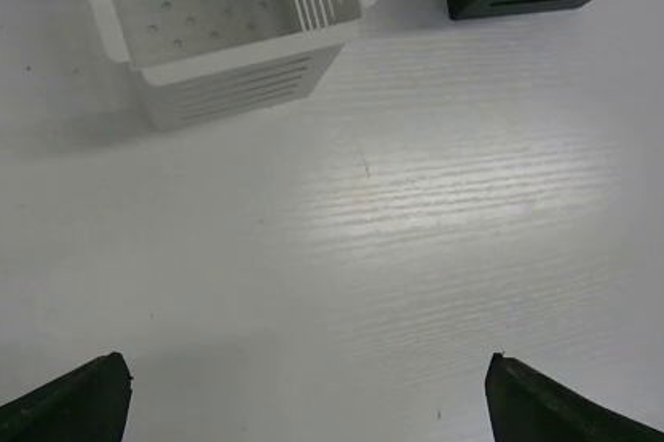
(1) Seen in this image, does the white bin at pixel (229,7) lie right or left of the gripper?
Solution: left
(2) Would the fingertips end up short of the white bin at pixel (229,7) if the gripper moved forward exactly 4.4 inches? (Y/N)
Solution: Y
